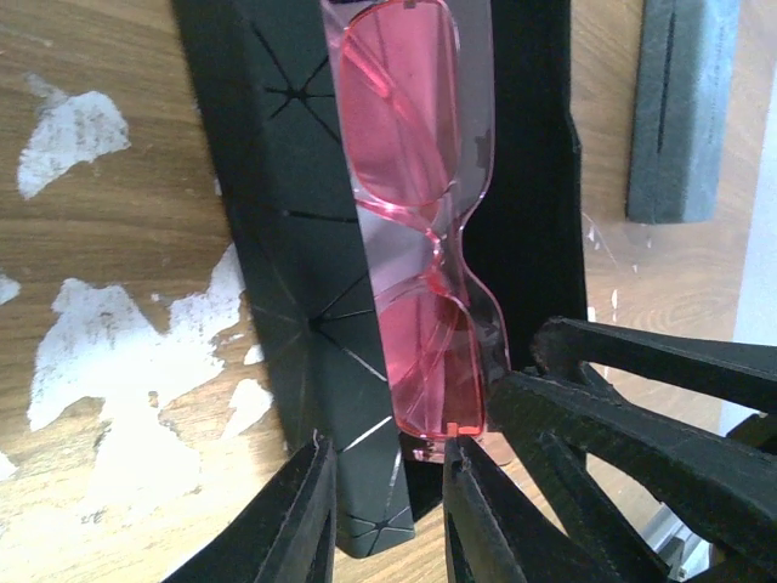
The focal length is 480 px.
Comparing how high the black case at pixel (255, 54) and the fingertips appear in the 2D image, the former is higher.
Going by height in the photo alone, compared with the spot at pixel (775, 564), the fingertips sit higher.
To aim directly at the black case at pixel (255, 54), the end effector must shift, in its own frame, up.
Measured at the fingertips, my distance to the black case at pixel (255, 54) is 3.5 inches.
